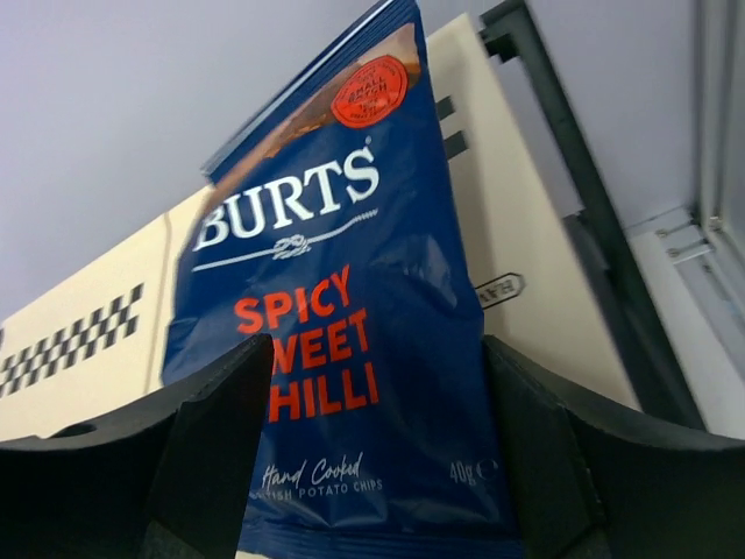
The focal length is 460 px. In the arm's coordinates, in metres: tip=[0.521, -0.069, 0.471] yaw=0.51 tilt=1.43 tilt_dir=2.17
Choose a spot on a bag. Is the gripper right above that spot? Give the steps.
Bag: at (324, 247)
Where the gripper would land: (371, 343)
Error right in the picture ≈ -0.006 m
Error up in the picture ≈ 0.030 m
Picture right, in the arm's axes = (cos(yaw), sin(yaw)) = (cos(0.51), sin(0.51)) = (0.873, 0.488)
Picture up, in the arm's axes = (-sin(yaw), cos(yaw)) = (-0.488, 0.873)
Move = error right × picture right + error up × picture up = -0.006 × (0.873, 0.488) + 0.030 × (-0.488, 0.873) = (-0.020, 0.023) m
Goal = tip + move = (0.521, -0.069) + (-0.020, 0.023) = (0.501, -0.046) m
Length of the move = √((-0.020)² + 0.023²) = 0.030 m
Lined up (within 0.02 m)? 0.030 ≥ 0.02, so no
